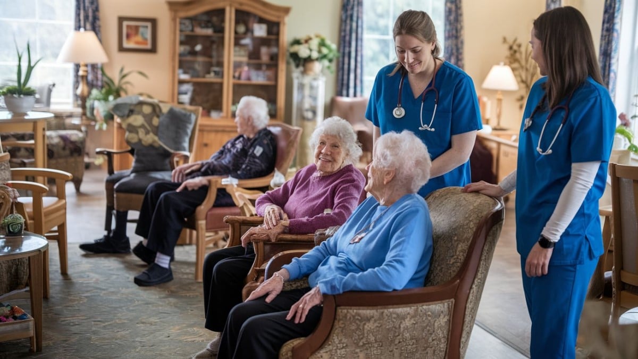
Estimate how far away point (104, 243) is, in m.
4.691
